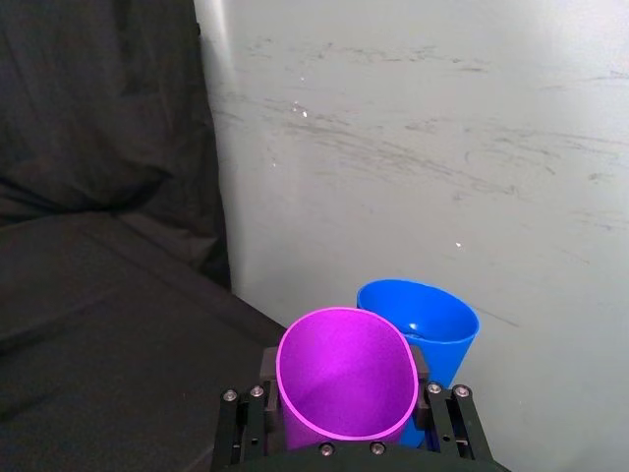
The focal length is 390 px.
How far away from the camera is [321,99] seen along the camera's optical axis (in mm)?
654

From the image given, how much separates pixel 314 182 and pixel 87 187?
40.1 centimetres

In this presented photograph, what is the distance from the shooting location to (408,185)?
0.590 m

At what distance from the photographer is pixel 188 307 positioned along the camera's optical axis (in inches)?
19.02

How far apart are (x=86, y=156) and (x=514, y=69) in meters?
0.647

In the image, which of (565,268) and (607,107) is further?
(565,268)

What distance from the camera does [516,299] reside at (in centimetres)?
52.9

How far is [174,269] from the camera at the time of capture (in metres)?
0.557

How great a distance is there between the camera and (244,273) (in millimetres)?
1022

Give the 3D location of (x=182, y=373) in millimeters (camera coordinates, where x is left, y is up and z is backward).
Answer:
(133, -138, -389)

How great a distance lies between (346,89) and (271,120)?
0.644 feet

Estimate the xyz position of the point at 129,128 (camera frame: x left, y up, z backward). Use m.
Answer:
(0.311, 0.183, -0.649)

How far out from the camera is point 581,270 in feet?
1.511

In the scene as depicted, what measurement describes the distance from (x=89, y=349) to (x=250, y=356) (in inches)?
6.81

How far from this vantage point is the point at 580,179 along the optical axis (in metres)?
0.432

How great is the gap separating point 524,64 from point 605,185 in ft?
0.529

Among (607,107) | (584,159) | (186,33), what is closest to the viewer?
(607,107)

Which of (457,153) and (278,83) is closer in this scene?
(457,153)

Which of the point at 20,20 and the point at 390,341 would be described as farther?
the point at 20,20

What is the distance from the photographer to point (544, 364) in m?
0.532

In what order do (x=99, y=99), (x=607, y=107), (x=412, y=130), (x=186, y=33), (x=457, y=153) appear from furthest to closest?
(x=186, y=33) > (x=99, y=99) > (x=412, y=130) > (x=457, y=153) > (x=607, y=107)

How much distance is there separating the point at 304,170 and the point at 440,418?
2.107 ft

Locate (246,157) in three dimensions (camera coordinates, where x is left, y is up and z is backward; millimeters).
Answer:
(149, 174, -853)
